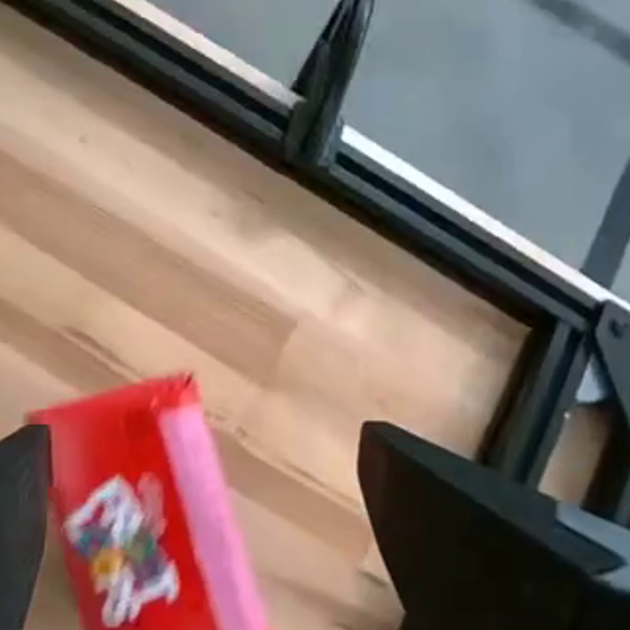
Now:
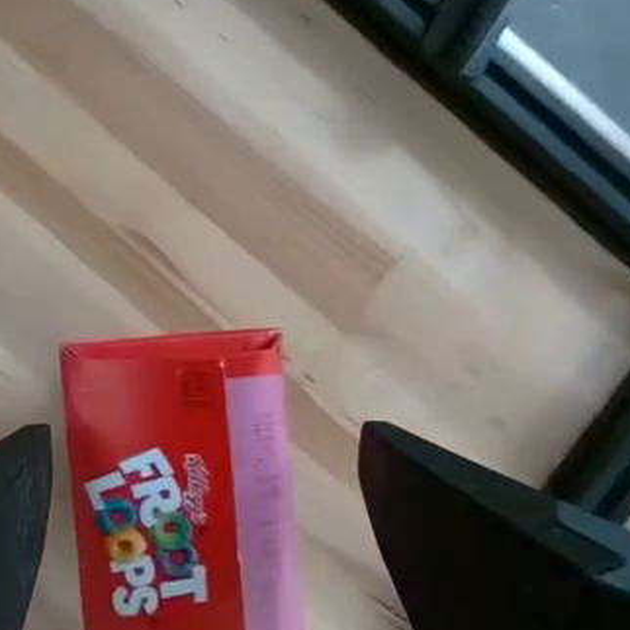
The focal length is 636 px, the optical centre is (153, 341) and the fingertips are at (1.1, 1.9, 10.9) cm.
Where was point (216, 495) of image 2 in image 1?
[170, 506]
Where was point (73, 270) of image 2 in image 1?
[21, 368]
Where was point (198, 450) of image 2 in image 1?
[150, 470]
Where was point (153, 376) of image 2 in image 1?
[102, 424]
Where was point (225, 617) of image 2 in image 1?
[196, 607]
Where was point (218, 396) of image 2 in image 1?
[156, 428]
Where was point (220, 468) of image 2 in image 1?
[168, 485]
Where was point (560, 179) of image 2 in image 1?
[417, 239]
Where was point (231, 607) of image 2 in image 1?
[199, 598]
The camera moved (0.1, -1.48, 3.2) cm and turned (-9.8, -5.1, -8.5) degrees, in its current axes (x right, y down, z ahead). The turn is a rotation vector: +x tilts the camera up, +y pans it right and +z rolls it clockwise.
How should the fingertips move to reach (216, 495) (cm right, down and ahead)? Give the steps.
In image 1: (170, 506)
Lens distortion: small
Corrected for the turn = (170, 506) rotated by (9.8, 5.1, 8.5) degrees = (209, 399)
Shift in y = 399 − 495 = -96 px
Pixels from centre = 399 − 341 = 58 px
Depth = (focal length × move down − pixels from centre × move ahead) / shift = (636 × (-1.48) − 58 × 3.2) / (-96) = (-941.28 − 185.6) / (-96) = -1126.88 / (-96) = 11.7 cm
Right of the camera = (x − centre x) × depth / focal length = (216 − 153) × 11.7 / 636 = 1.2 cm
Down from the camera = (y − centre y) × depth / focal length = (495 − 341) × 11.7 / 636 = 2.8 cm
Offset = (right, down, depth) − fingertips = (1.2, 2.8, 11.7) − (1.1, 1.9, 10.9) = (0.1, 0.9, 0.8) cm
Between the fingers? maybe
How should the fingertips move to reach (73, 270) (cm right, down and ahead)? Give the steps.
In image 1: (21, 368)
Lens distortion: small
Corrected for the turn = (21, 368) rotated by (9.8, 5.1, 8.5) degrees = (84, 244)
Shift in y = 244 − 270 = -26 px
Pixels from centre = 244 − 341 = -97 px
Depth = (focal length × move down − pixels from centre × move ahead) / shift = (636 × (-1.48) − (-97) × 3.2) / (-26) = (-941.28 − (-310.4)) / (-26) = -630.88 / (-26) = 24.3 cm
Right of the camera = (x − centre x) × depth / focal length = (73 − 153) × 24.3 / 636 = -3.1 cm
Down from the camera = (y − centre y) × depth / focal length = (270 − 341) × 24.3 / 636 = -2.7 cm
Offset = (right, down, depth) − fingertips = (-3.1, -2.7, 24.3) − (1.1, 1.9, 10.9) = (-4.2, -4.6, 13.4) cm
Between the fingers? no
